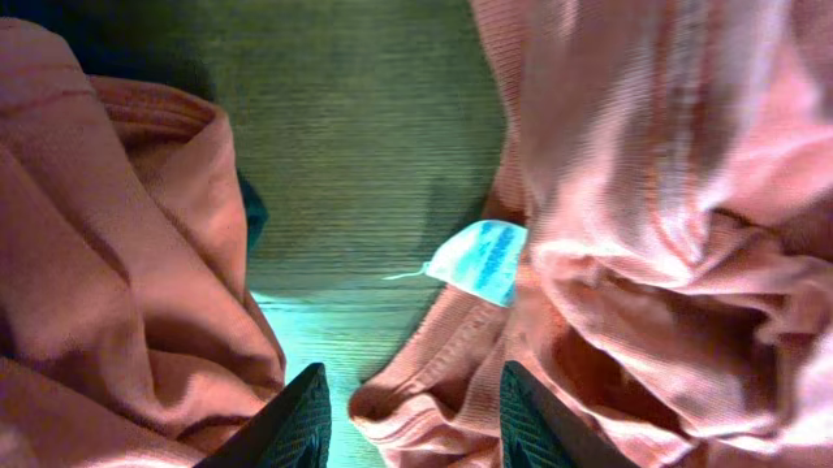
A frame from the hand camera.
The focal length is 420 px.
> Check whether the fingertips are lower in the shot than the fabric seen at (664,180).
yes
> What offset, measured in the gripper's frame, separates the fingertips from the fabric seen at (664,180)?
right by 5.3 cm, up by 4.3 cm, forward by 1.5 cm
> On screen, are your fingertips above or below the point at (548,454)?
above
